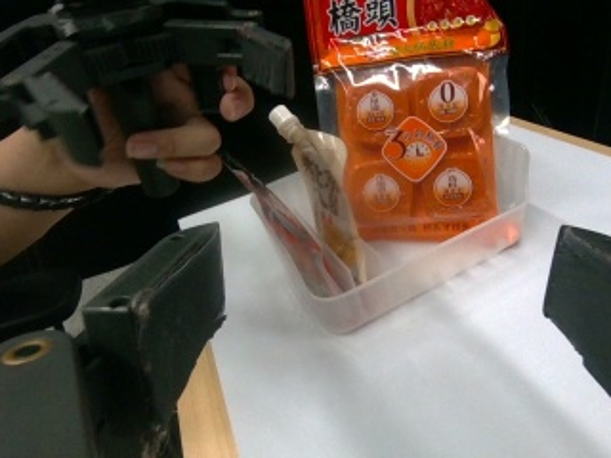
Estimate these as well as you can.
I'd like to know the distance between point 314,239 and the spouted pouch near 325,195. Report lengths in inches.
1.4

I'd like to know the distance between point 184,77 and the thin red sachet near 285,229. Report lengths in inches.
5.3

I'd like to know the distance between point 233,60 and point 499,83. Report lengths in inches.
10.6

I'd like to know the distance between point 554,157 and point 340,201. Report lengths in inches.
13.8

